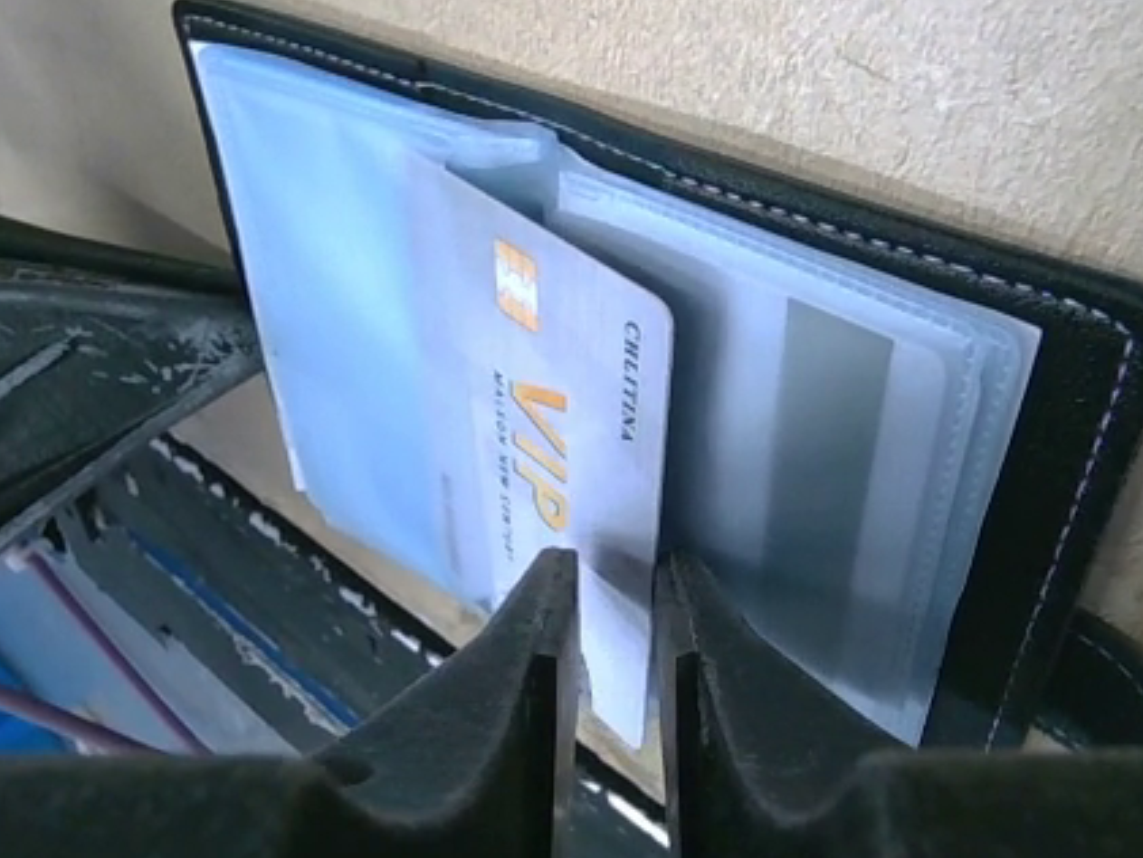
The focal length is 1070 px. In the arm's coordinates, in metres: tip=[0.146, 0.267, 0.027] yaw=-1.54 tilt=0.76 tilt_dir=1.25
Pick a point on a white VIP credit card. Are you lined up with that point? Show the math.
White VIP credit card: at (555, 441)
Going straight down, the gripper lands at: (644, 546)
Offset right in the picture ≈ -0.018 m
Offset up in the picture ≈ 0.010 m
Picture right, in the arm's axes = (cos(yaw), sin(yaw)) = (cos(-1.54), sin(-1.54)) = (0.031, -1.000)
Picture up, in the arm's axes = (-sin(yaw), cos(yaw)) = (1.000, 0.031)
Move = offset right * picture right + offset up * picture up = -0.018 * (0.031, -1.000) + 0.010 * (1.000, 0.031) = (0.009, 0.018) m
Target = tip + move = (0.146, 0.267) + (0.009, 0.018) = (0.155, 0.285) m
Distance to move = sqrt(0.009^2 + 0.018^2) = 0.02012 m
Lined up (within 0.02 m)? 0.02012 >= 0.02, so no
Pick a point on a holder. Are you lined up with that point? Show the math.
Holder: at (1043, 468)
Going straight down, the gripper lands at: (644, 546)
Offset right in the picture ≈ 0.048 m
Offset up in the picture ≈ 0.035 m
Picture right, in the arm's axes = (cos(yaw), sin(yaw)) = (cos(-1.54), sin(-1.54)) = (0.031, -1.000)
Picture up, in the arm's axes = (-sin(yaw), cos(yaw)) = (1.000, 0.031)
Move = offset right * picture right + offset up * picture up = 0.048 * (0.031, -1.000) + 0.035 * (1.000, 0.031) = (0.036, -0.047) m
Target = tip + move = (0.146, 0.267) + (0.036, -0.047) = (0.182, 0.220) m
Distance to move = sqrt(0.036^2 + (-0.047)^2) = 0.059 m
Lined up (within 0.02 m)? 0.059 >= 0.02, so no
